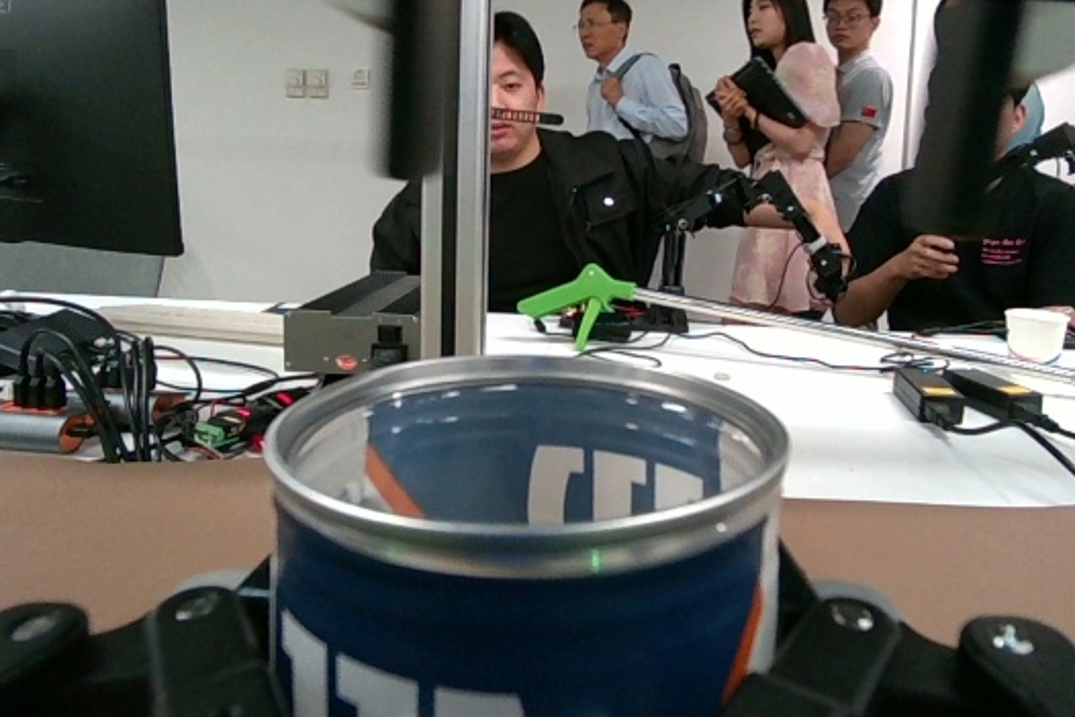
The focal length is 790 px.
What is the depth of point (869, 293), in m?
1.614
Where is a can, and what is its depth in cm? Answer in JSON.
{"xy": [528, 589], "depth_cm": 8.2}
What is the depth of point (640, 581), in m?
0.086
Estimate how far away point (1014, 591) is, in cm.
46.9
